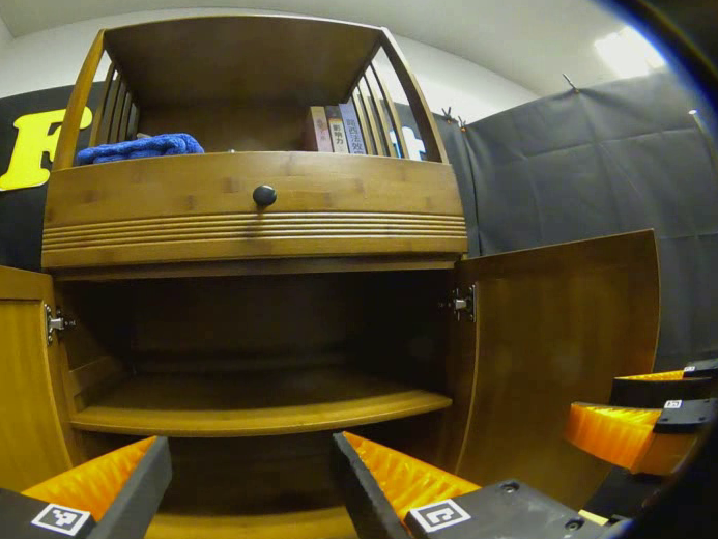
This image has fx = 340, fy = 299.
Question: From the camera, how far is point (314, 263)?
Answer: I'd say 399 mm.

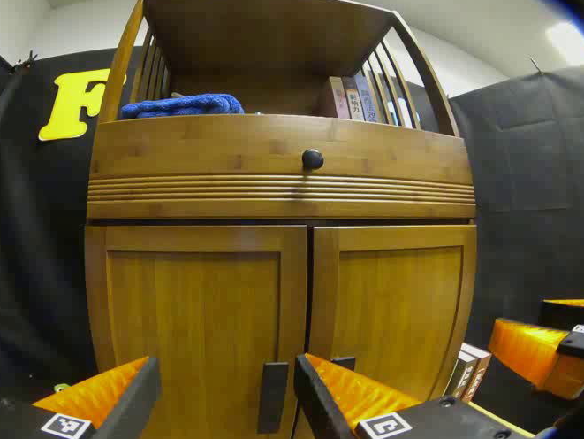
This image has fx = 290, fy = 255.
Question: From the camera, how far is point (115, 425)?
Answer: I'd say 60 mm.

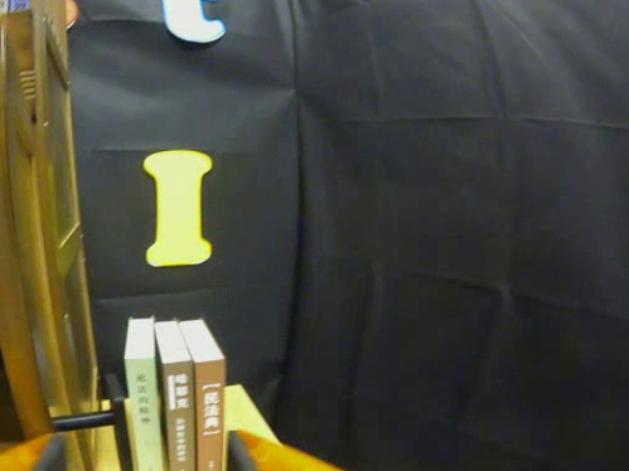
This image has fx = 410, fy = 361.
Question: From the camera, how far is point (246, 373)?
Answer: I'd say 1117 mm.

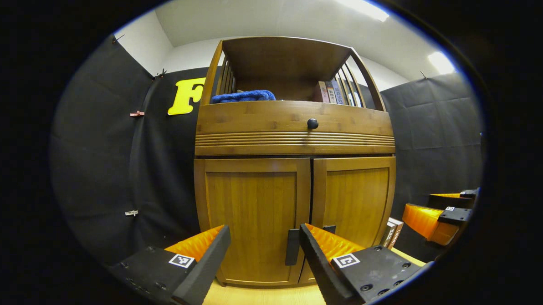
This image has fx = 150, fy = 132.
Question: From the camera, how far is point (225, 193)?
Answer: I'd say 323 mm.

